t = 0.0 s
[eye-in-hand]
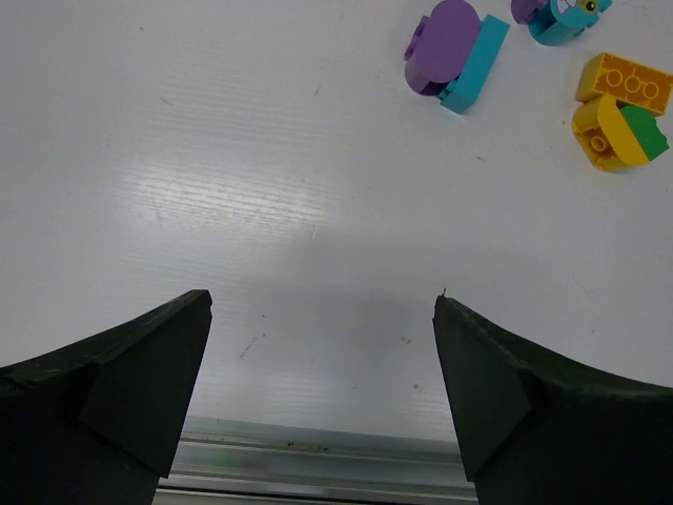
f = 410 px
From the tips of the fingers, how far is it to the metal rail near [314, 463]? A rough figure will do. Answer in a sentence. From the fingertips, the distance to the metal rail near [314, 463] comes to 25cm.
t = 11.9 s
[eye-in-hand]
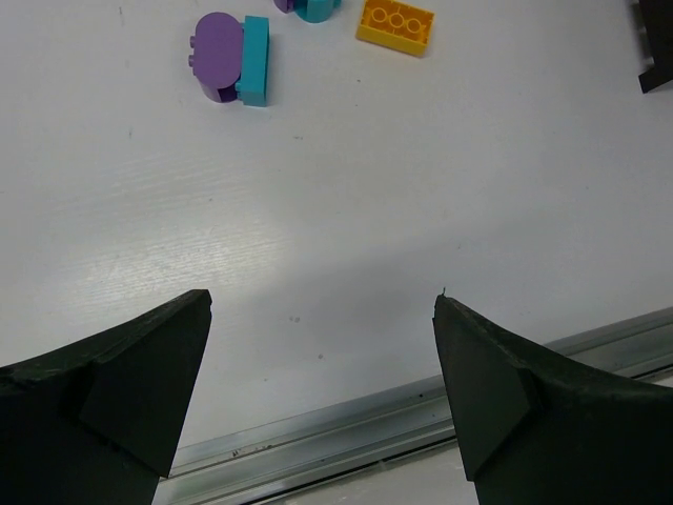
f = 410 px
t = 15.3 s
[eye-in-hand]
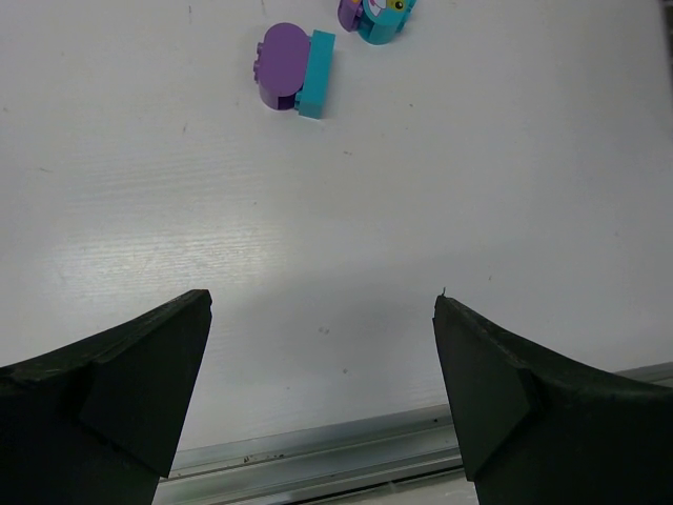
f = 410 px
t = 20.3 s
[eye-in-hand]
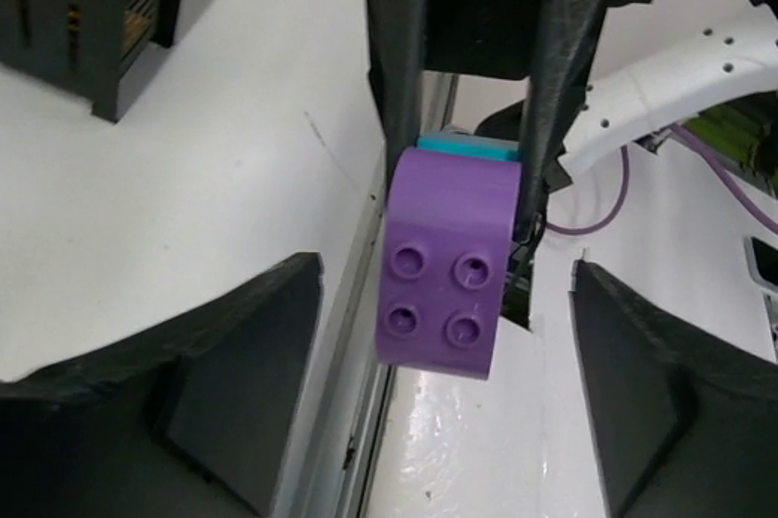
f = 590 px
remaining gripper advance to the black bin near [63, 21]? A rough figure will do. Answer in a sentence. For the fingertips to be even with the black bin near [63, 21], the arm must advance 26cm.
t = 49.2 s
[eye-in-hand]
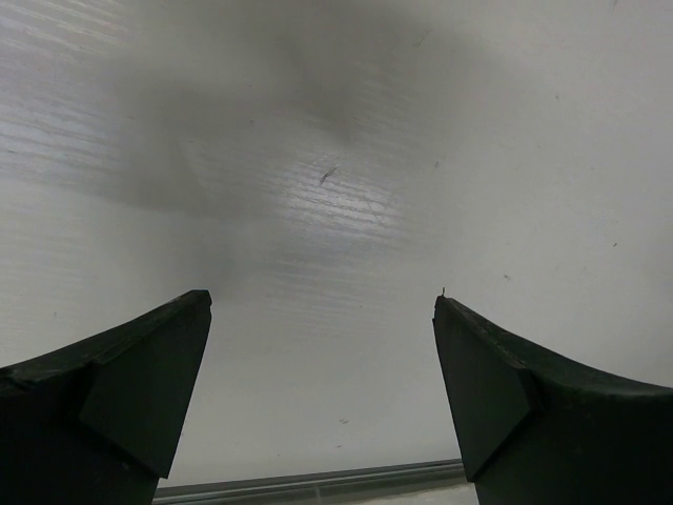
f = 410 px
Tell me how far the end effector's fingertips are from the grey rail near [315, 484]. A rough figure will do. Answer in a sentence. The straight-line distance between the gripper tips and the grey rail near [315, 484] is 30cm.
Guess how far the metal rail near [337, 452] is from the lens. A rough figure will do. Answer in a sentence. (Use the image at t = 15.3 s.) In camera coordinates, the metal rail near [337, 452] has a depth of 37cm.
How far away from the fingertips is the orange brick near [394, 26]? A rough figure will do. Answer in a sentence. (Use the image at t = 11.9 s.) Measured from the fingertips, the orange brick near [394, 26] is 31cm away.
